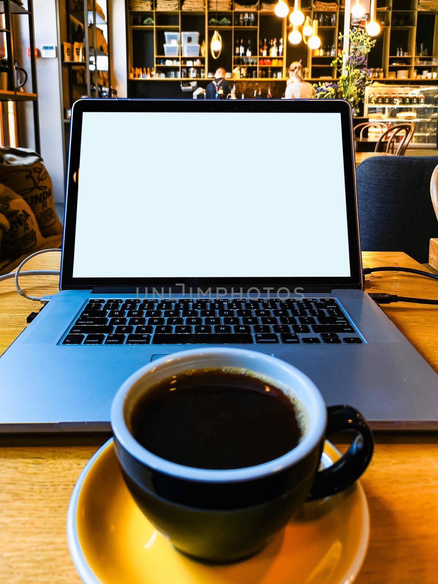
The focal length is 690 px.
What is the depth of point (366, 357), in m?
0.629
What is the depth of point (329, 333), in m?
0.672
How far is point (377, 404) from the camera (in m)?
0.557
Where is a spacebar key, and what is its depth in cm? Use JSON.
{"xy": [202, 338], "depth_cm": 66.3}
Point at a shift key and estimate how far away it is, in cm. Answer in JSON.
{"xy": [90, 329], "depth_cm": 67.7}
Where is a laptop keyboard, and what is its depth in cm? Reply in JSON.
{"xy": [214, 321], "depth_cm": 69.8}
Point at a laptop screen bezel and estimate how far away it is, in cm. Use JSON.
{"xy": [211, 108], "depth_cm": 80.4}
